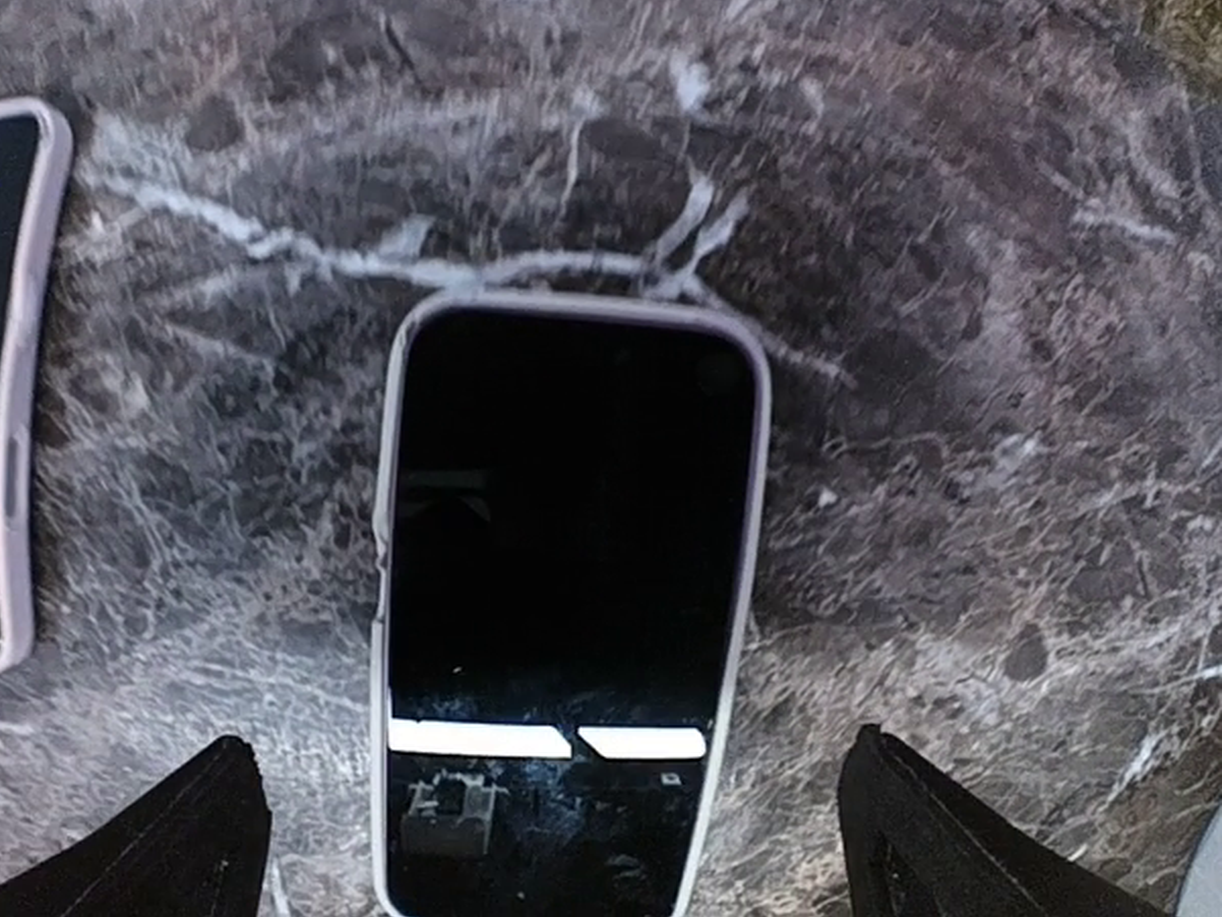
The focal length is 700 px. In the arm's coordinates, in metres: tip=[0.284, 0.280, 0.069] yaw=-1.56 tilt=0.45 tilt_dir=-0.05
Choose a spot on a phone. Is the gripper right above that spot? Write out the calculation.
Phone: at (574, 470)
Where the gripper would land: (549, 675)
Gap right in the picture ≈ 0.005 m
Gap up in the picture ≈ 0.045 m
Picture right, in the arm's axes = (cos(yaw), sin(yaw)) = (cos(-1.56), sin(-1.56)) = (0.011, -1.000)
Picture up, in the arm's axes = (-sin(yaw), cos(yaw)) = (1.000, 0.011)
Move = gap right · picture right + gap up · picture up = 0.005 · (0.011, -1.000) + 0.045 · (1.000, 0.011) = (0.045, -0.005) m
Goal = tip + move = (0.284, 0.280) + (0.045, -0.005) = (0.329, 0.275) m
Distance to move = √(0.045² + (-0.005)²) = 0.045 m
Lined up (within 0.02 m)? 0.045 ≥ 0.02, so no
